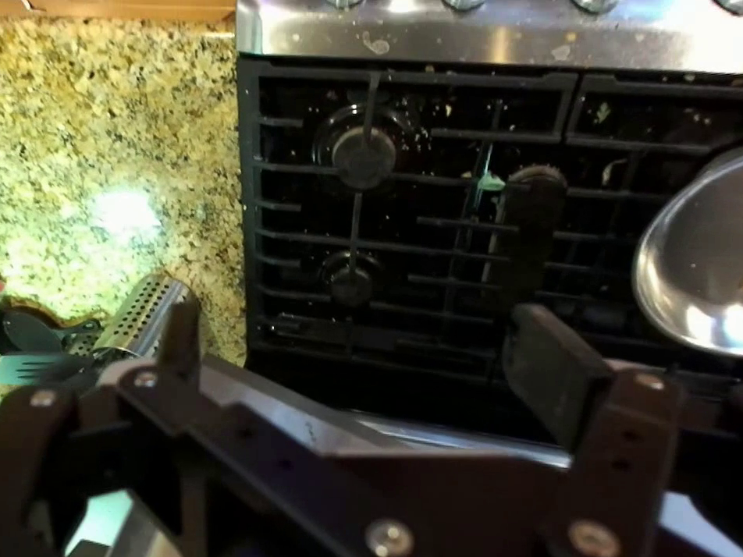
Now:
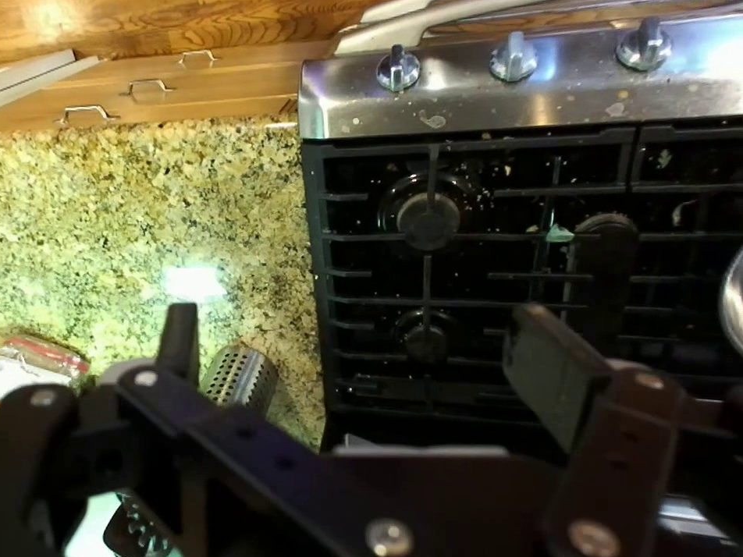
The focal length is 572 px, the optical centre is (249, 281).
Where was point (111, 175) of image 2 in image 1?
[30, 74]
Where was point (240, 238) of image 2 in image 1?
[168, 158]
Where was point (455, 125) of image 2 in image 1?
[398, 52]
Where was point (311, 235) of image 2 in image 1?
[242, 162]
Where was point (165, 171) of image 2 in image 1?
[89, 75]
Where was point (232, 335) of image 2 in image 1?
[156, 264]
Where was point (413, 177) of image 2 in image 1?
[352, 108]
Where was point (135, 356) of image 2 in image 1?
[53, 277]
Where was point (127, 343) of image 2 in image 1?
[45, 264]
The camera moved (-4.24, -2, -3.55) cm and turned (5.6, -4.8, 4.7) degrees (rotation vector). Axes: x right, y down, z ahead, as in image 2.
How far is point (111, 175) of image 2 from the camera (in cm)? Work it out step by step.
Match in image 1: (30, 74)
Lens distortion: small
Corrected for the turn = (30, 74) rotated by (-5.6, 4.8, -4.7) degrees = (76, 156)
Shift in x = 76 − 111 = -35 px
Pixels from centre = 76 − 249 = -173 px
Depth = (focal length × move right − pixels from centre × move ahead) / shift = (572 × (-4.24) − (-173) × (-3.55)) / (-35) = (-2425.28 − 614.15) / (-35) = -3039.43 / (-35) = 86.8 cm
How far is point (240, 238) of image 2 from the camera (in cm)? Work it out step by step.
Match in image 1: (168, 158)
Lens distortion: small
Corrected for the turn = (168, 158) rotated by (-5.6, 4.8, -4.7) degrees = (210, 221)
Shift in x = 210 − 240 = -30 px
Pixels from centre = 210 − 249 = -39 px
Depth = (focal length × move right − pixels from centre × move ahead) / shift = (572 × (-4.24) − (-39) × (-3.55)) / (-30) = (-2425.28 − 138.45) / (-30) = -2563.73 / (-30) = 85.5 cm
